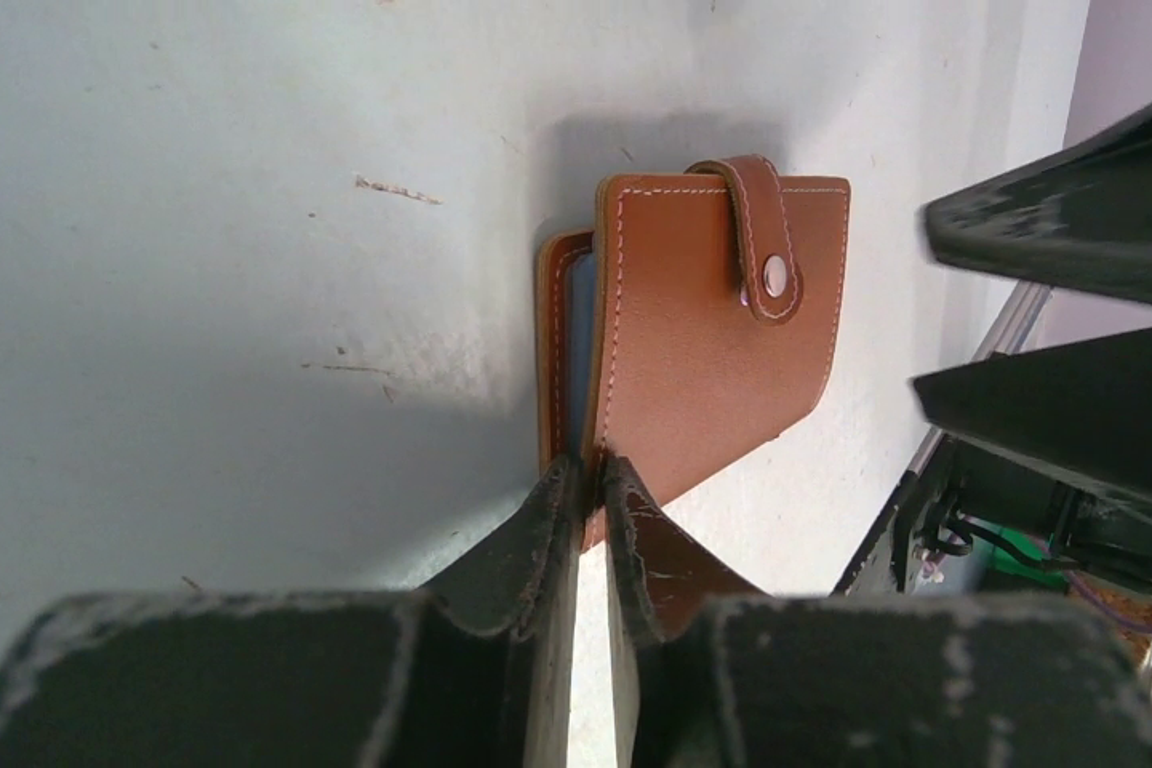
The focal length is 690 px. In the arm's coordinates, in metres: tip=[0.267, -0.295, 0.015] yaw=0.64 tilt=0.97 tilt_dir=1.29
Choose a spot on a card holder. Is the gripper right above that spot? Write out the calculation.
Card holder: pixel (690, 295)
Going straight down, the gripper lands at: (560, 457)
Offset right in the image: about 0.024 m
Offset up in the image: about 0.034 m
Image right, in the arm's axes = (cos(yaw), sin(yaw)) = (cos(0.64), sin(0.64)) = (0.802, 0.597)
Image up, in the arm's axes = (-sin(yaw), cos(yaw)) = (-0.597, 0.802)
Move = offset right * image right + offset up * image up = 0.024 * (0.802, 0.597) + 0.034 * (-0.597, 0.802) = (-0.001, 0.042) m
Target = tip + move = (0.267, -0.295) + (-0.001, 0.042) = (0.266, -0.253) m
Distance to move = sqrt((-0.001)^2 + 0.042^2) = 0.042 m
Lined up (within 0.02 m)? 0.042 >= 0.02, so no
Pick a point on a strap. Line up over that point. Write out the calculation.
Strap: pixel (770, 268)
Going straight down, the gripper lands at: (560, 457)
Offset right in the image: about 0.045 m
Offset up in the image: about 0.039 m
Image right, in the arm's axes = (cos(yaw), sin(yaw)) = (cos(0.64), sin(0.64)) = (0.802, 0.597)
Image up, in the arm's axes = (-sin(yaw), cos(yaw)) = (-0.597, 0.802)
Move = offset right * image right + offset up * image up = 0.045 * (0.802, 0.597) + 0.039 * (-0.597, 0.802) = (0.013, 0.058) m
Target = tip + move = (0.267, -0.295) + (0.013, 0.058) = (0.280, -0.237) m
Distance to move = sqrt(0.013^2 + 0.058^2) = 0.059 m
Lined up before moving (within 0.02 m)? 0.059 >= 0.02, so no
